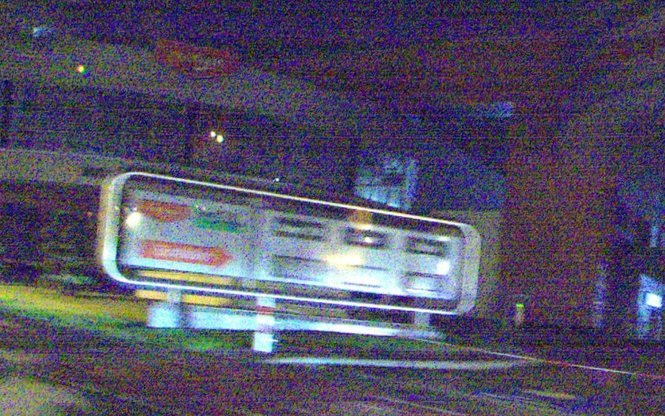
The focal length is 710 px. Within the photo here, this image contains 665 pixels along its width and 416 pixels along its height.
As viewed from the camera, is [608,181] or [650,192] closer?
[608,181]

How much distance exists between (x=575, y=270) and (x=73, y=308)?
30.7 metres

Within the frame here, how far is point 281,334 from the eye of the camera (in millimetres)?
14889

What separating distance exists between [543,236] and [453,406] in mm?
34976

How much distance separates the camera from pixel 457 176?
50.0 m

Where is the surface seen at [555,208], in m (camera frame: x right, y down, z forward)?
(13.36, -0.12, 41.74)

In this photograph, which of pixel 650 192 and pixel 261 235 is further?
pixel 650 192

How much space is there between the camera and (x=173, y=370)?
9.96m

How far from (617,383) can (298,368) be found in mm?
5747

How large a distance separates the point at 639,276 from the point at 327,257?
34.0m

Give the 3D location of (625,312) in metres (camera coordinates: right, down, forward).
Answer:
(19.04, 6.35, 43.95)

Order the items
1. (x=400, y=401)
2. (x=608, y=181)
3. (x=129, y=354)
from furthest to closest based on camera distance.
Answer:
(x=608, y=181), (x=129, y=354), (x=400, y=401)

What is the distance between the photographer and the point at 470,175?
5225cm

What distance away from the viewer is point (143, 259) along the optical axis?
1491cm

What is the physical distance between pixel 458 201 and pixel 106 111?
2289cm

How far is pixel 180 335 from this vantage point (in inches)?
554

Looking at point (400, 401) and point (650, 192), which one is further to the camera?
point (650, 192)

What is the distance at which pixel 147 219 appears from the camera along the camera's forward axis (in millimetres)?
15007

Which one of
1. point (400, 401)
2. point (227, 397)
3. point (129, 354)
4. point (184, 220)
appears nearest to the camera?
point (227, 397)

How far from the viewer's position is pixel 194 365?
10.5 m

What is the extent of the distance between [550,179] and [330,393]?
3598 cm

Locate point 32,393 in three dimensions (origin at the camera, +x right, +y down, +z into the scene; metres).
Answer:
(-3.04, 1.85, 7.72)

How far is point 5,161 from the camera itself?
3878 centimetres
